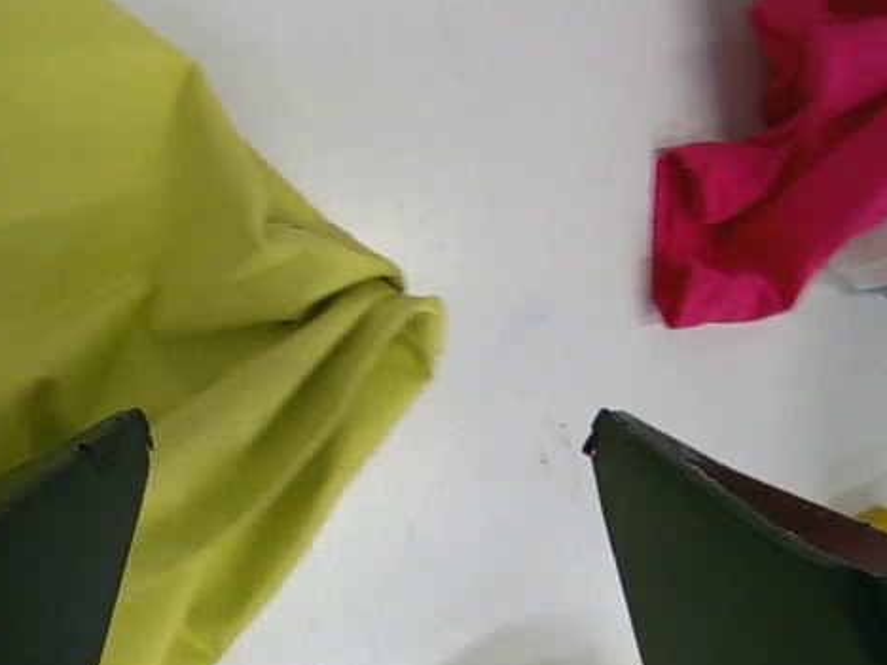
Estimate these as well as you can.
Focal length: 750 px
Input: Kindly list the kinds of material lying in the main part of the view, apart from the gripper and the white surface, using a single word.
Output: Fabric
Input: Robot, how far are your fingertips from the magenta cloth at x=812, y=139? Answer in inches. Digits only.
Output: 12
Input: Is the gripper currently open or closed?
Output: The gripper is open.
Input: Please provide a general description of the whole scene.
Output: Two dark gripper fingers extend into the view from the lower corners, above a white surface. A large piece of yellow-green fabric lies creased on the left, and a smaller piece of bright pink fabric lies crumpled at the upper right.
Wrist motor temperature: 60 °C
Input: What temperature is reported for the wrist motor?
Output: The wrist motor temperature is reported as 60 °C.
